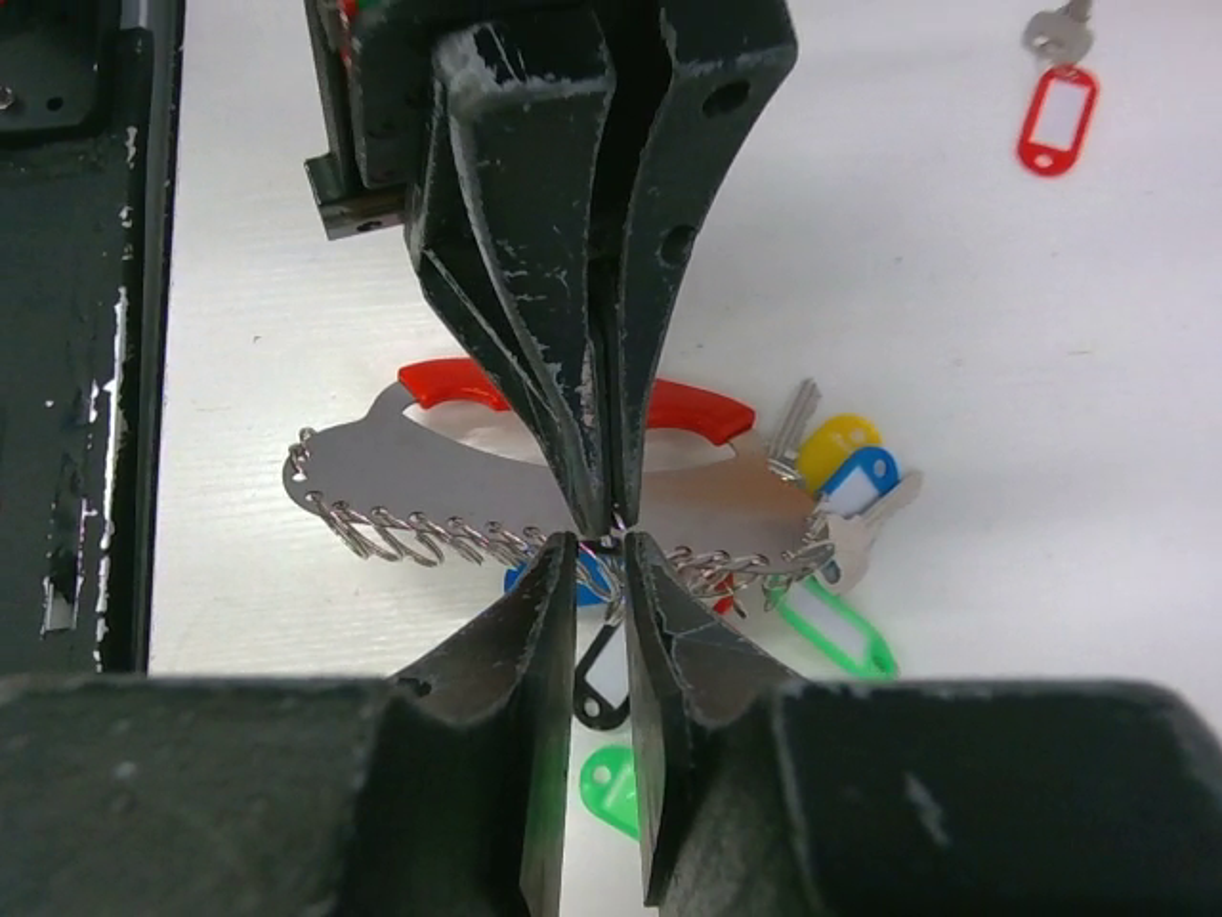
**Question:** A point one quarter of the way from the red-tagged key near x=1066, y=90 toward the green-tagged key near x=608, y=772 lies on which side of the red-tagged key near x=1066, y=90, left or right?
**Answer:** left

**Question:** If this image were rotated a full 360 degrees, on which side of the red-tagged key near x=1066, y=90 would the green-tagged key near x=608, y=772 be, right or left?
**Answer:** left

